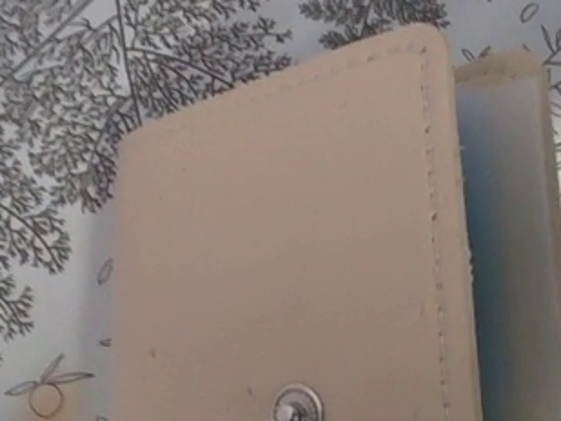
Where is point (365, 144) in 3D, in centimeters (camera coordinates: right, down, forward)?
(1.1, -0.9, 11.3)

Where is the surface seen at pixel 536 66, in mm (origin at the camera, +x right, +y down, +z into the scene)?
(35, -20, 114)

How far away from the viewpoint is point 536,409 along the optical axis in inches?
4.06

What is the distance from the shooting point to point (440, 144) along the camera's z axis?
0.351 feet

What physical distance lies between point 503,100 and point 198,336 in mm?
57

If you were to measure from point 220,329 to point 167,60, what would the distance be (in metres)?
0.071

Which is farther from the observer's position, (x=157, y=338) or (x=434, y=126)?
(x=157, y=338)

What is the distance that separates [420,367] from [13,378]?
8.7cm

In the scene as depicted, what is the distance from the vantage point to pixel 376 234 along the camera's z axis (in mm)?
109

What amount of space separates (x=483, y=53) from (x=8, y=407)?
12.1 cm

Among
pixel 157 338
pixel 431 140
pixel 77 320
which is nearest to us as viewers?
pixel 431 140

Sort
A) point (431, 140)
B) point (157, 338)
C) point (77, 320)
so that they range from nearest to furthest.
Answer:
point (431, 140)
point (157, 338)
point (77, 320)

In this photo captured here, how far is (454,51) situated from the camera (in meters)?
0.170

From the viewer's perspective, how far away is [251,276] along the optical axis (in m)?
0.120

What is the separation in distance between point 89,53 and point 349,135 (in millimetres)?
79

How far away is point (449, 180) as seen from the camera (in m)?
0.105

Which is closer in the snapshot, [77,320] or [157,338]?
[157,338]

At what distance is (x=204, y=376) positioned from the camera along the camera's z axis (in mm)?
121

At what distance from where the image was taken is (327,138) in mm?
117

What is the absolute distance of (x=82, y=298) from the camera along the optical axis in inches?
6.11

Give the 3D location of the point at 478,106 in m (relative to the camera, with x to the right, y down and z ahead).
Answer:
(0.027, -0.015, 0.116)

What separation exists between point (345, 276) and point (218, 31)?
0.080 metres

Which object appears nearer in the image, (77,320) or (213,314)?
(213,314)
